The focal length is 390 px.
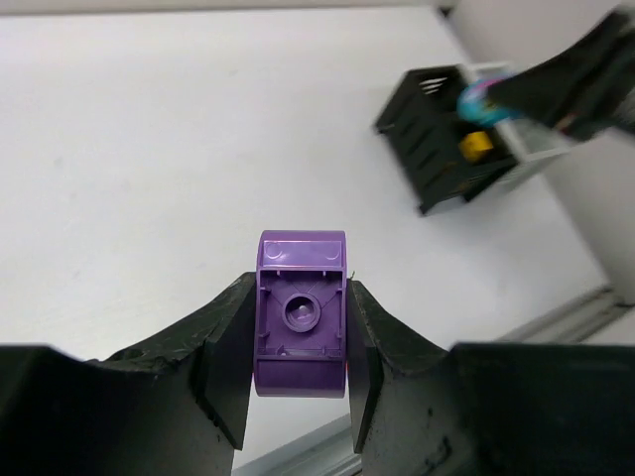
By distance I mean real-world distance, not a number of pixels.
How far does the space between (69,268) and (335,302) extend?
438 millimetres

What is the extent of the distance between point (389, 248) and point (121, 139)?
0.416 meters

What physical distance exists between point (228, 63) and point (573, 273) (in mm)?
697

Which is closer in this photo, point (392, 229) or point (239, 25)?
point (392, 229)

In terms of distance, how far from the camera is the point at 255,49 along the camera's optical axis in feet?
2.224

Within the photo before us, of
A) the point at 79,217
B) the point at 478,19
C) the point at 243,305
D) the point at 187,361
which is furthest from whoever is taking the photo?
the point at 478,19

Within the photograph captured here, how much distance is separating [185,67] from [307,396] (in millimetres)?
622

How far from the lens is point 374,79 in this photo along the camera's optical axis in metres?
0.728

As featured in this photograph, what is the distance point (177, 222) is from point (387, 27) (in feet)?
1.995

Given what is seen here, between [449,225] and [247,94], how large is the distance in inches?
15.54

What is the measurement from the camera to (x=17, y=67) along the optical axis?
0.540 m

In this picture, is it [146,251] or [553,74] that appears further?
[146,251]

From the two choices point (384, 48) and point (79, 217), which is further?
point (384, 48)

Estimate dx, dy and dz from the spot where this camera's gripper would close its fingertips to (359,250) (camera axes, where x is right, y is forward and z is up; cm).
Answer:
(6.8, 42.7, 0.4)

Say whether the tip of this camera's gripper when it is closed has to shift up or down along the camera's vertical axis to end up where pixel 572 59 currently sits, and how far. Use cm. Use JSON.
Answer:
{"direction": "up", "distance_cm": 17.2}

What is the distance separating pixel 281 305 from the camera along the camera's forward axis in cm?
13.9

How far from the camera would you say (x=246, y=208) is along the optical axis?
552 millimetres

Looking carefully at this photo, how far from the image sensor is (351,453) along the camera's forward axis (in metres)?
0.468

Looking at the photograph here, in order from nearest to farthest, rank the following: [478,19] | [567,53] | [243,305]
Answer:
[243,305], [567,53], [478,19]

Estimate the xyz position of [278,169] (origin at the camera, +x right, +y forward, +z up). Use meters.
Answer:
(-0.060, 0.592, 0.110)

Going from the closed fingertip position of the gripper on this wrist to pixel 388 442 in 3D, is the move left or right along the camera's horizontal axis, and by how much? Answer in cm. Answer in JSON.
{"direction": "right", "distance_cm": 1.8}

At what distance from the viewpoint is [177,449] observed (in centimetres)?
6.7

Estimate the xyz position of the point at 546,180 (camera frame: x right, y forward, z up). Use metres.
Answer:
(0.444, 0.750, 0.118)

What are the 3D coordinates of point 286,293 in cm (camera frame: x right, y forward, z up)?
(-1.1, 13.9, -1.8)

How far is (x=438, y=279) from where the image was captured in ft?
1.955

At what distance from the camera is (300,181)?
23.37 inches

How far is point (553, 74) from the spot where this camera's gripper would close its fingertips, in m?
0.331
